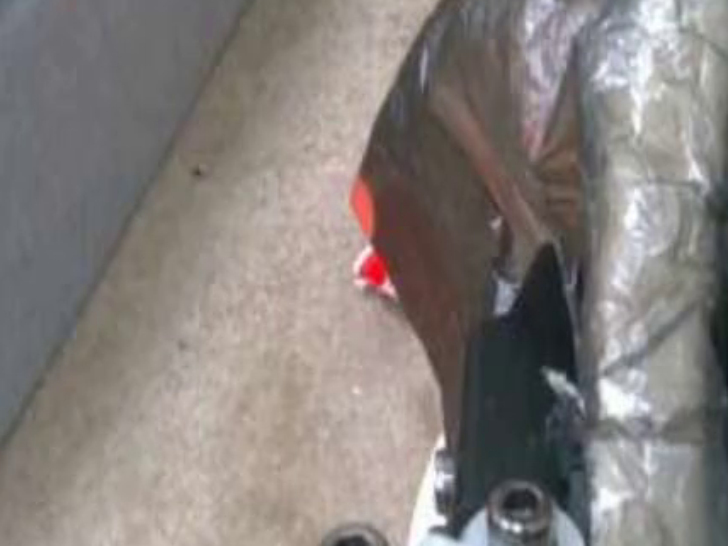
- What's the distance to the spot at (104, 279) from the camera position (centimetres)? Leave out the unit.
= 65.6
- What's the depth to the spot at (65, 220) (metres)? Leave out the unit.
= 0.603
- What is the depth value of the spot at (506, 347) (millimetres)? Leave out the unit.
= 116
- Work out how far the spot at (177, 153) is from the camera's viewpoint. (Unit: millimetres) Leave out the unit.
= 701
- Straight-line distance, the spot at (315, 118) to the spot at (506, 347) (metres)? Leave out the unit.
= 0.591
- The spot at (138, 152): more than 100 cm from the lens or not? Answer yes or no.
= no
